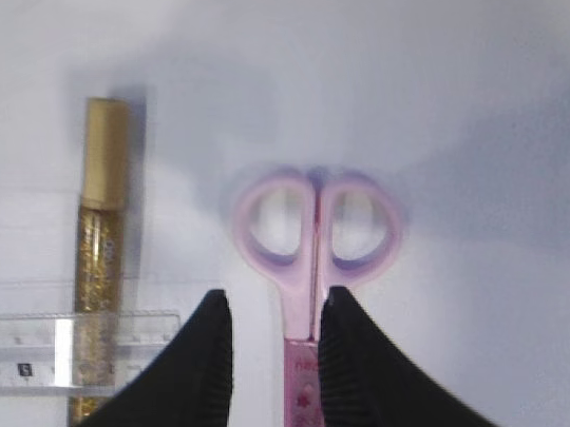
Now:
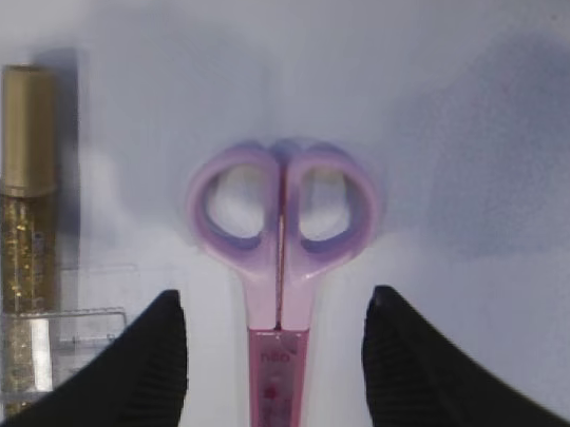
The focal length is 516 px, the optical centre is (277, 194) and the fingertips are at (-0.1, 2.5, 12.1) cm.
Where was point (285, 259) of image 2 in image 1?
[319, 275]
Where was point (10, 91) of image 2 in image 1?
[91, 119]
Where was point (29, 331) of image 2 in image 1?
[95, 329]
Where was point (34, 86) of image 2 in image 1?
[111, 116]
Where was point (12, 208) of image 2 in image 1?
[89, 218]
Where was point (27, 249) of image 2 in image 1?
[100, 255]
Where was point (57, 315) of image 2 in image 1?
[120, 315]
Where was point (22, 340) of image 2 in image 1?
[89, 337]
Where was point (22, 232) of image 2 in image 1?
[96, 240]
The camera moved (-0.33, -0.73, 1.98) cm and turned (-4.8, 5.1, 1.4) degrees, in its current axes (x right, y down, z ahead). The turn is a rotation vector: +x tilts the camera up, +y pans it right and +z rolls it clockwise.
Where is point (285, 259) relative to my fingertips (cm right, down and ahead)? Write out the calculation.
Match in image 1: (319, 275)
Lens distortion: small
Corrected for the turn = (319, 275) rotated by (4.8, -5.1, -1.4) degrees = (274, 230)
Shift in y = 230 − 259 = -29 px
Pixels from centre = 230 − 194 = 36 px
Depth = (focal length × move down − pixels from centre × move ahead) / shift = (516 × (-0.73) − 36 × 1.98) / (-29) = (-376.68 − 71.28) / (-29) = -447.96 / (-29) = 15.4 cm
Right of the camera = (x − centre x) × depth / focal length = (285 − 277) × 15.4 / 516 = 0.2 cm
Down from the camera = (y − centre y) × depth / focal length = (259 − 194) × 15.4 / 516 = 1.9 cm
Offset = (right, down, depth) − fingertips = (0.2, 1.9, 15.4) − (-0.1, 2.5, 12.1) = (0.3, -0.6, 3.3) cm
Would closing now pinch that exact spot? no
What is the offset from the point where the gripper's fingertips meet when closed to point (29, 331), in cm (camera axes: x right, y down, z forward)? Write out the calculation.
Match in image 1: (95, 329)
Lens distortion: small
Corrected for the turn = (95, 329) rotated by (4.8, -5.1, -1.4) degrees = (49, 293)
Shift in y = 293 − 331 = -38 px
Pixels from centre = 293 − 194 = 99 px
Depth = (focal length × move down − pixels from centre × move ahead) / shift = (516 × (-0.73) − 99 × 1.98) / (-38) = (-376.68 − 196.02) / (-38) = -572.7 / (-38) = 15.1 cm
Right of the camera = (x − centre x) × depth / focal length = (29 − 277) × 15.1 / 516 = -7.3 cm
Down from the camera = (y − centre y) × depth / focal length = (331 − 194) × 15.1 / 516 = 4.0 cm
Offset = (right, down, depth) − fingertips = (-7.3, 4.0, 15.1) − (-0.1, 2.5, 12.1) = (-7.2, 1.5, 3.0) cm
Would closing now pinch that exact spot? no
